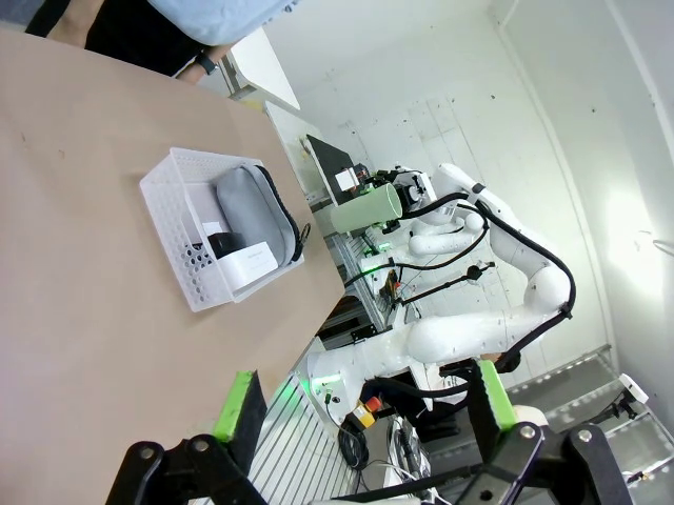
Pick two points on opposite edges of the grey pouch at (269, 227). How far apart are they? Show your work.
Physical span ≈ 19.5 cm
Edges: (227, 171), (295, 260)
Apparent span = sqrt((295 - 227)^2 + (260 - 171)^2) = 112 px
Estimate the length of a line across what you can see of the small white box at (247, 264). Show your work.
Physical span ≈ 4.7 cm
Edges: (240, 249), (255, 279)
Apparent span = sqrt((255 - 240)^2 + (279 - 249)^2) = 34 px
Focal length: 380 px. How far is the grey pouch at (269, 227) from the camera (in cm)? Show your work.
Distance from the camera = focal length * physical span / apparent span = 380 * 19.5 / 112 = 66.2 cm
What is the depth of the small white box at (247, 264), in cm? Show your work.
Distance from the camera = focal length * physical span / apparent span = 380 * 4.7 / 34 = 52.5 cm
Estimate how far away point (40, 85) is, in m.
0.32
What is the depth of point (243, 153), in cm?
83.6
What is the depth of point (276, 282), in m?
0.75
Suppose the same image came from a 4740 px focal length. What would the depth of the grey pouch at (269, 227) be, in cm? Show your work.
Distance from the camera = focal length * physical span / apparent span = 4740 * 19.5 / 112 = 825.3 cm
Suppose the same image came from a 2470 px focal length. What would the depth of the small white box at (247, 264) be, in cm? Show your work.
Distance from the camera = focal length * physical span / apparent span = 2470 * 4.7 / 34 = 341.4 cm
